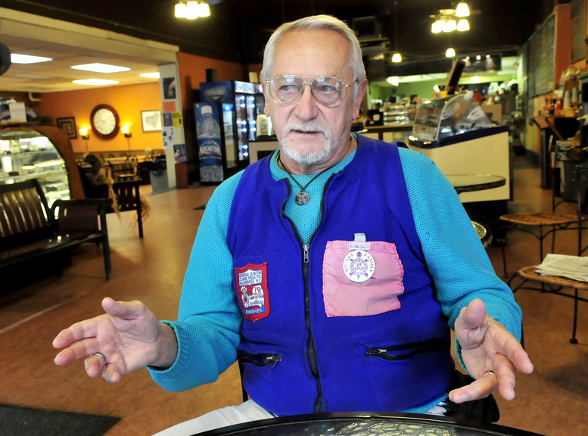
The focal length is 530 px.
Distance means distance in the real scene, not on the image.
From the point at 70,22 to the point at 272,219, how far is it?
27.0 ft

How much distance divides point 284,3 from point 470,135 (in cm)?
987

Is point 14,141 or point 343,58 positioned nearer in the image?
point 343,58

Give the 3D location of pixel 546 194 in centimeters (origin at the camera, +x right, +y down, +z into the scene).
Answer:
(376, -35, 782)

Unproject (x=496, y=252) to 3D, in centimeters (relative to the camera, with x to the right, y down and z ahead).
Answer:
(190, 32, 491)

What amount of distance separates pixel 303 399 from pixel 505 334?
536mm

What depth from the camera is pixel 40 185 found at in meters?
5.28

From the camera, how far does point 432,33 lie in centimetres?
1502

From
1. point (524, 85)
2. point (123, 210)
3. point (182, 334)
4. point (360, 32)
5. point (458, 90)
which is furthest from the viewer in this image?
point (524, 85)

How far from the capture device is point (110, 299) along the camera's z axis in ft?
3.34

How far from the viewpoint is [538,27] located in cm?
1217

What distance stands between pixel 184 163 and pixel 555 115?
748 centimetres

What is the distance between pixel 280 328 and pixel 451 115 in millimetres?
4442

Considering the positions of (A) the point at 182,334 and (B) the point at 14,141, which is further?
(B) the point at 14,141

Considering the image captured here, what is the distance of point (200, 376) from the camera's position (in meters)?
1.32

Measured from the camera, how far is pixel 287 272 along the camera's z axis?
4.27ft

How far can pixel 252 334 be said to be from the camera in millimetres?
1379

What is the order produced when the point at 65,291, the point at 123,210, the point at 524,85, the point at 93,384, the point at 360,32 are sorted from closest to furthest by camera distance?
the point at 93,384 → the point at 65,291 → the point at 123,210 → the point at 360,32 → the point at 524,85

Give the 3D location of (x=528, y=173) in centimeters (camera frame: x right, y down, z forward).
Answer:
(473, -89, 1059)

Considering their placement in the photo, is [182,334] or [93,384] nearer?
[182,334]

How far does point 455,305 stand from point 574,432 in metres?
1.31

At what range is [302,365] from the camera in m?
1.28

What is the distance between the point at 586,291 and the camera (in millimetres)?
3752
